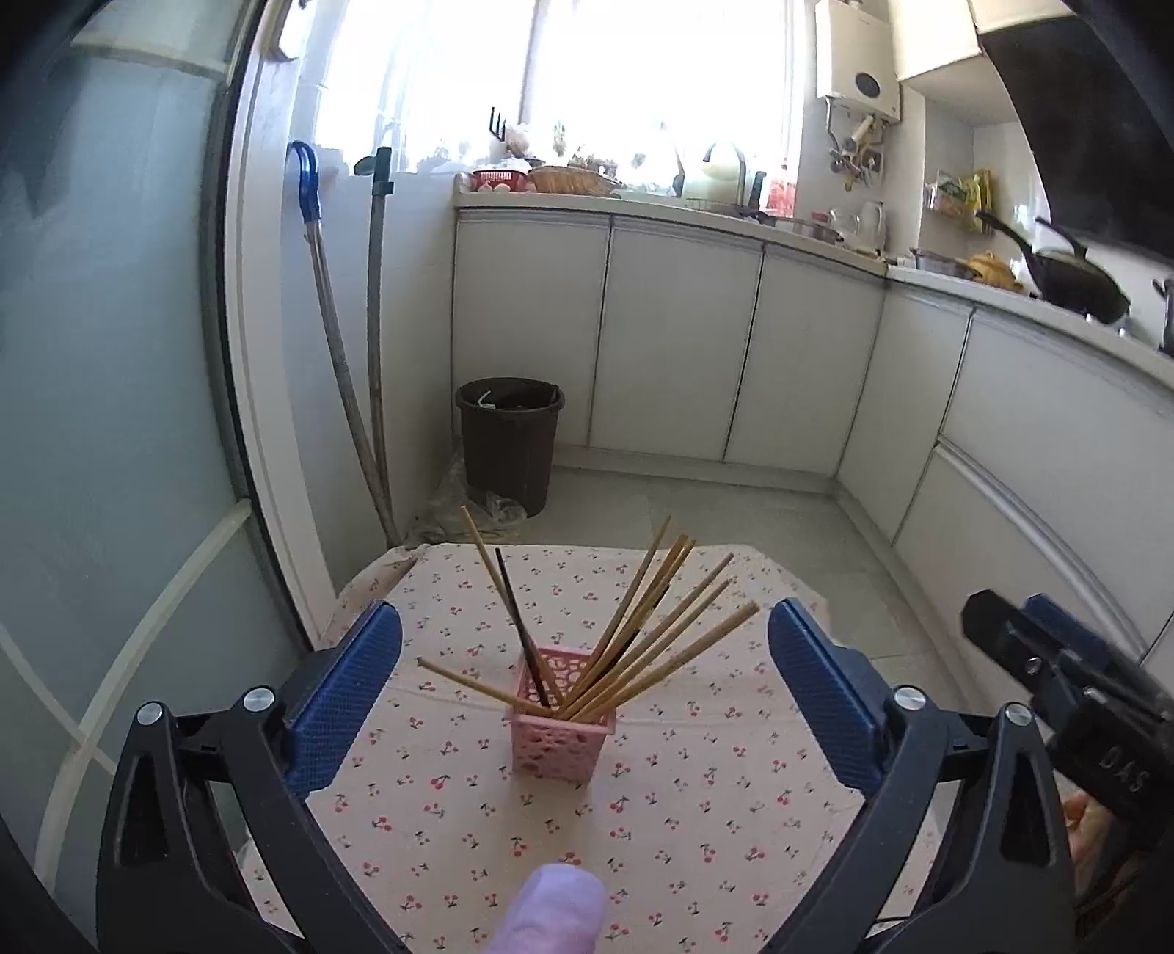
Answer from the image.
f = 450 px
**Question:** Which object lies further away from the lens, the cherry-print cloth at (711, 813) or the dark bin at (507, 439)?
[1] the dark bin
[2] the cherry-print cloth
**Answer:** [1]

